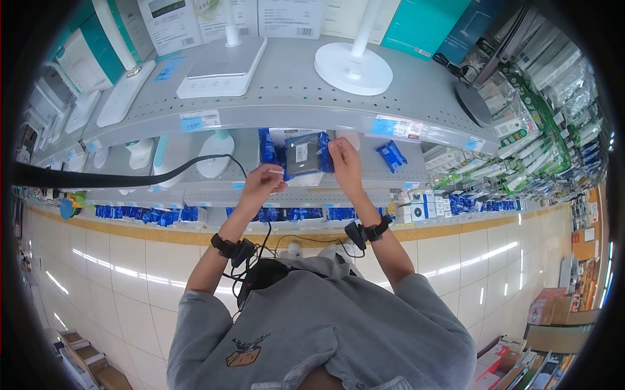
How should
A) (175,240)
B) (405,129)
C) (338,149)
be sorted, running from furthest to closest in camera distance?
(175,240), (338,149), (405,129)

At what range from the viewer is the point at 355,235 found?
0.463 metres

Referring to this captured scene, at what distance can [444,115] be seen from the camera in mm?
361

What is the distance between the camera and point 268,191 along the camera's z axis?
427 mm

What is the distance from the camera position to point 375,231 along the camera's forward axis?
0.415 metres

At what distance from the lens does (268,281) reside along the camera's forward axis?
47.2cm

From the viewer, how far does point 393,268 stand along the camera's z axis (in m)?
0.410

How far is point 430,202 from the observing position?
146.3 cm

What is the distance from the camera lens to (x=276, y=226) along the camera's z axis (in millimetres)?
1304

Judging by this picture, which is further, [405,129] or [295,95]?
[405,129]

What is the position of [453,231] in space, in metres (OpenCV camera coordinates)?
(1.383, 0.350, 1.682)

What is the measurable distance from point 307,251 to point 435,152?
107.3 centimetres

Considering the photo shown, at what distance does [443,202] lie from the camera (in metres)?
1.444

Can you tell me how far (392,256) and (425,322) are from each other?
0.191 meters

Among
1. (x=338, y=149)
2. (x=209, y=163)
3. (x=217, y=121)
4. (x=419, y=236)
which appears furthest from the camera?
(x=419, y=236)

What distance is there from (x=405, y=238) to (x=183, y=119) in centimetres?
175.2

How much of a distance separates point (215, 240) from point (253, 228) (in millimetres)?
1030

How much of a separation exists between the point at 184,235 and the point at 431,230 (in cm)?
214.7

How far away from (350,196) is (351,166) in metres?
0.066

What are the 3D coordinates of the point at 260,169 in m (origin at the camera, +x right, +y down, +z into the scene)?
(-0.131, -0.063, 0.446)

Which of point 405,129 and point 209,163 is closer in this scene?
point 405,129

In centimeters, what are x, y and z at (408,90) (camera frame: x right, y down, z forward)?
(19.9, -23.4, 36.2)
